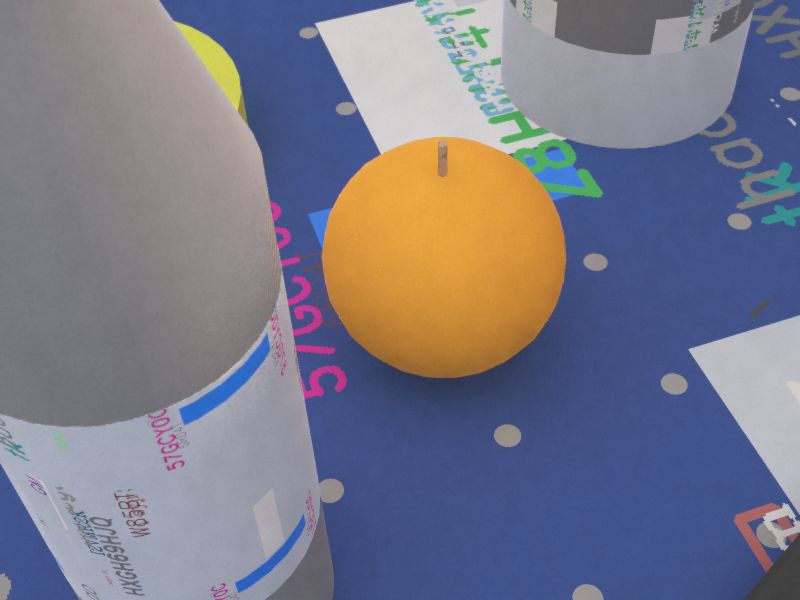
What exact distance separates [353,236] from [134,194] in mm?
138

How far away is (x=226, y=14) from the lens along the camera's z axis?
447mm

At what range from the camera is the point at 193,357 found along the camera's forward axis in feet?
0.550

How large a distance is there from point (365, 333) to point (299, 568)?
7.4 centimetres

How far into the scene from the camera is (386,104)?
40.4 cm

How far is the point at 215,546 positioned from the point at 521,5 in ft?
0.761

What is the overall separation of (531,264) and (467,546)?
0.247 feet

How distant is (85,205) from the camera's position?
0.145 meters

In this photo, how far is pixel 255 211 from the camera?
16.7 cm

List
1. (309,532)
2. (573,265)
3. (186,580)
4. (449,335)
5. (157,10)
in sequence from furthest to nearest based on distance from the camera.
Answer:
(573,265) → (449,335) → (309,532) → (186,580) → (157,10)

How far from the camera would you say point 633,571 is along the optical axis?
10.81 inches

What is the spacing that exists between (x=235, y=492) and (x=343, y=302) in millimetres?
100

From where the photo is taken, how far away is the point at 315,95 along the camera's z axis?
0.409 m

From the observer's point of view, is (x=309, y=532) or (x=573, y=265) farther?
(x=573, y=265)

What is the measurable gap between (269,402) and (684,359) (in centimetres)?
16.6

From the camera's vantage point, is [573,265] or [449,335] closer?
[449,335]

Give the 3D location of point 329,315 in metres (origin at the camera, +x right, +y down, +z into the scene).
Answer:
(-0.022, 0.005, 0.336)

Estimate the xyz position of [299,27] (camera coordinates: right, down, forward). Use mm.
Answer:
(-41, -111, 439)

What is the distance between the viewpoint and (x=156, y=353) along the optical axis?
0.162m

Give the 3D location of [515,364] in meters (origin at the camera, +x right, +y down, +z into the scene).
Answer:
(0.034, 0.019, 0.320)

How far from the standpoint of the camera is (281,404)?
19.9 centimetres

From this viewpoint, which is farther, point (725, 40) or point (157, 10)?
point (725, 40)

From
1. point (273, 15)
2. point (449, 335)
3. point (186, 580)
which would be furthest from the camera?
point (273, 15)
